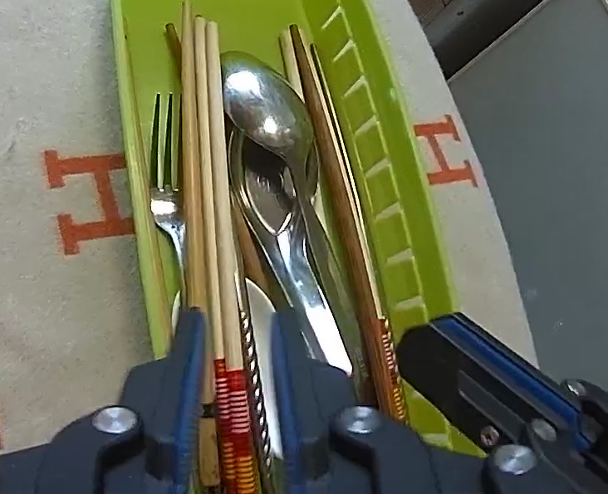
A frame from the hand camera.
Depth to the point at (118, 202), please. Use centimeters. Return JSON.

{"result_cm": 19.7}

Depth to the point at (541, 423), please. Use centimeters. Return JSON.

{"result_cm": 10.8}

Depth to the point at (266, 350), please. Use centimeters. Return JSON.

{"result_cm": 19.3}

Depth to the point at (106, 163), please. Use centimeters. Return JSON.

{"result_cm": 19.8}

Depth to the point at (510, 50), please. Use centimeters. Return JSON.

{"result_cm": 62.3}

